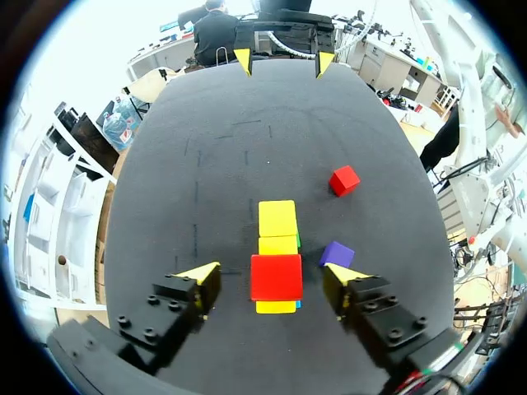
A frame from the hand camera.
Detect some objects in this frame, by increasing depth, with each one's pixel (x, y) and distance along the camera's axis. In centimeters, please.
- red cube: [273, 277]; 9.8 cm
- yellow cube: [262, 307]; 11.4 cm
- yellow cube: [280, 245]; 13.5 cm
- yellow cube: [276, 218]; 14.3 cm
- purple cube: [336, 253]; 18.7 cm
- red cube: [344, 180]; 22.6 cm
- beige chair: [147, 88]; 92.5 cm

